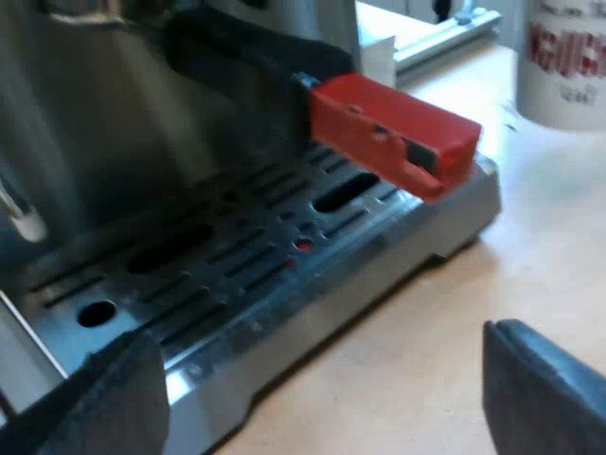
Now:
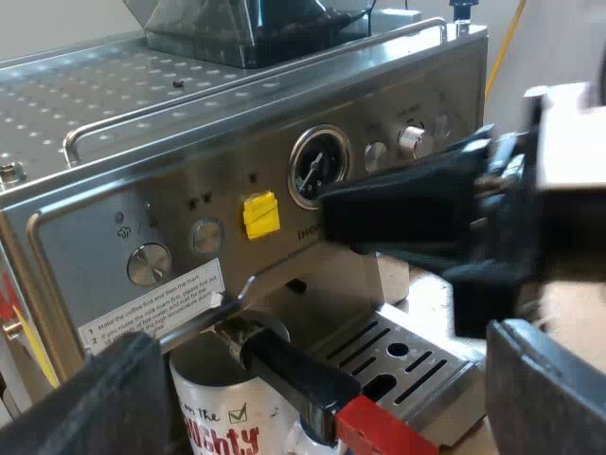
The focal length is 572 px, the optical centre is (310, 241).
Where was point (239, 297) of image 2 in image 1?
out of view
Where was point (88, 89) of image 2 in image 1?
out of view
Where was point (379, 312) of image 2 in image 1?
hidden
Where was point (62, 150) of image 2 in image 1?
out of view
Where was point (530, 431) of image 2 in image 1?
on the gripper
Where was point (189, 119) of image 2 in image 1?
out of view
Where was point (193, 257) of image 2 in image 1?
out of view
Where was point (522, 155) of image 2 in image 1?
out of view
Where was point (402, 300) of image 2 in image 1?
hidden
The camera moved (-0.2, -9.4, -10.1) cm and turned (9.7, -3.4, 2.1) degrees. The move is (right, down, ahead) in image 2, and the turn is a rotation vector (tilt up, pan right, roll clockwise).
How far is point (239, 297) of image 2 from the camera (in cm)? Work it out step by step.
Match in image 1: out of view, so can't triangulate
Estimated depth ≈ 29.0 cm
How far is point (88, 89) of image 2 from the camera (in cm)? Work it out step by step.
Match in image 1: out of view, so can't triangulate
Estimated depth ≈ 32.4 cm
